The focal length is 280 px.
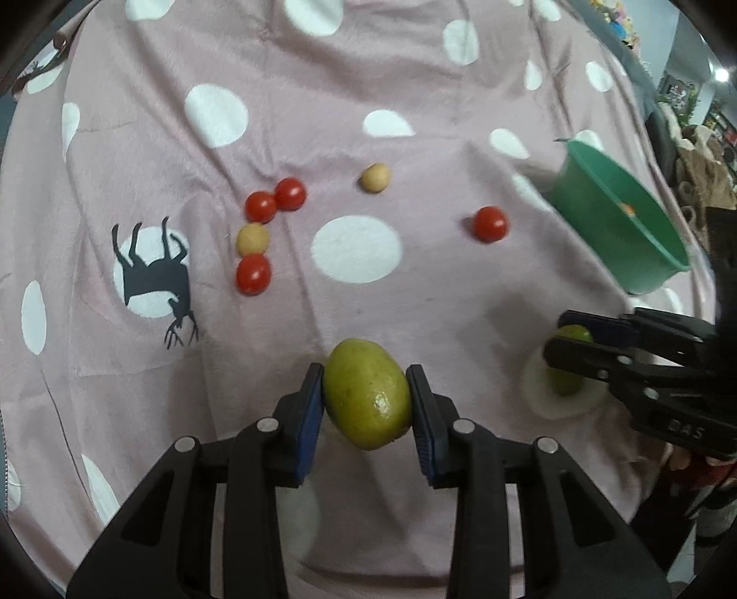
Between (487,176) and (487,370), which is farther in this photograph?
(487,176)

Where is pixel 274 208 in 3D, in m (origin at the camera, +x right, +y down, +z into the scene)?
(-0.079, -0.078, 0.219)

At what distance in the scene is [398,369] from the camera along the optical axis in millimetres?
107

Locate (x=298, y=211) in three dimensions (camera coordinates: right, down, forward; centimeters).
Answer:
(-6.1, -7.9, 23.4)

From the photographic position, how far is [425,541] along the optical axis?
8.7cm

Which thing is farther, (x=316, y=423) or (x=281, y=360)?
(x=281, y=360)

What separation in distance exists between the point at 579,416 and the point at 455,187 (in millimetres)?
228

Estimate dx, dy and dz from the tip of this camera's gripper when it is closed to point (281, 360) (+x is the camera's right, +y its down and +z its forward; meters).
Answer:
(-0.052, 0.000, 0.030)

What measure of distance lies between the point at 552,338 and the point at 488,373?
49mm

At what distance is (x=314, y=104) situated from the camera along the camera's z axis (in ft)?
0.81

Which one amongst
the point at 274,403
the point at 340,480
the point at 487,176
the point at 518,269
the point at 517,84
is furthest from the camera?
the point at 517,84

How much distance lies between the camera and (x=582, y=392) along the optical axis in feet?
0.41

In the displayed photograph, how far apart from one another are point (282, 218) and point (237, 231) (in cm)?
4.1

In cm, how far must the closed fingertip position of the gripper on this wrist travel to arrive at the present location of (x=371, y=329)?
4.9

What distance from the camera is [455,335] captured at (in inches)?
6.96

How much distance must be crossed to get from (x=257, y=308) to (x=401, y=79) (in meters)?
0.31

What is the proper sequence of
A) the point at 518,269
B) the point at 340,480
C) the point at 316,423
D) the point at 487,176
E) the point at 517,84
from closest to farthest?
1. the point at 316,423
2. the point at 340,480
3. the point at 518,269
4. the point at 487,176
5. the point at 517,84

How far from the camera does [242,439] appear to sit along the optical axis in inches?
2.69

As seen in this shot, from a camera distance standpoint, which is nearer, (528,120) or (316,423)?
(316,423)

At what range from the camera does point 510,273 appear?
206 millimetres

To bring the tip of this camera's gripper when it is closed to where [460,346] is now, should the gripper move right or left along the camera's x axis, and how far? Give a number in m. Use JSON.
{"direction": "right", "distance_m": 0.059}

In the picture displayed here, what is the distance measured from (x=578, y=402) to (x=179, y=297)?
0.884ft

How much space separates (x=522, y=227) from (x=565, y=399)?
0.516 feet

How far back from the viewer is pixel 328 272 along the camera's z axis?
0.20m

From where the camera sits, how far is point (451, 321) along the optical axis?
183 millimetres

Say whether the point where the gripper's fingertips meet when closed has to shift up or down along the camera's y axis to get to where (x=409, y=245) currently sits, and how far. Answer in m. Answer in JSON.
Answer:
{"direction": "up", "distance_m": 0.079}

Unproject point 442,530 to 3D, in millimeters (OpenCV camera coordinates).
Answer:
(32, 99, 90)
